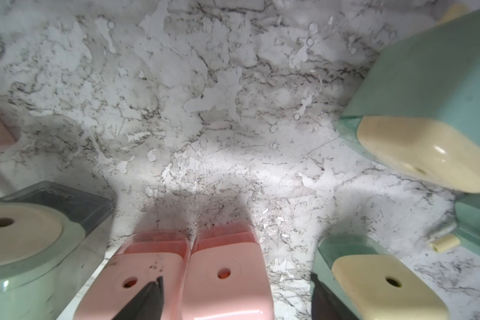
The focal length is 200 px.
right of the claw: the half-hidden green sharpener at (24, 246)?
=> No
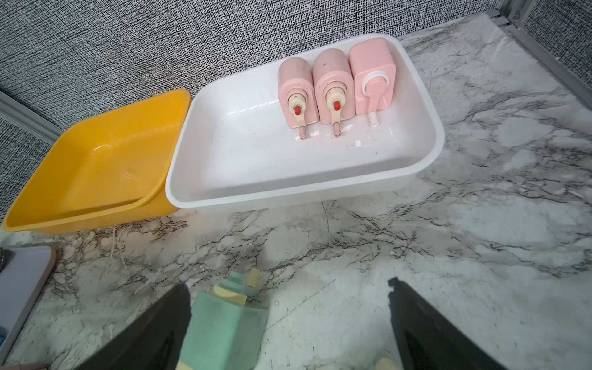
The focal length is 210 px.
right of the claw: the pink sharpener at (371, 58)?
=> Yes
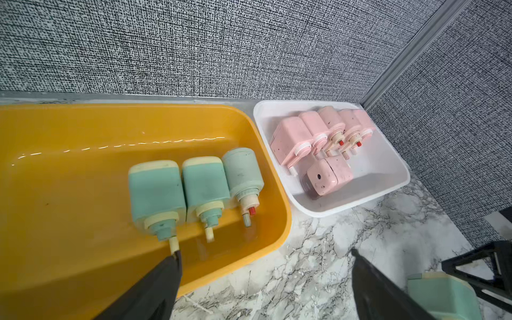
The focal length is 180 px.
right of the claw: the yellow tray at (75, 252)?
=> No
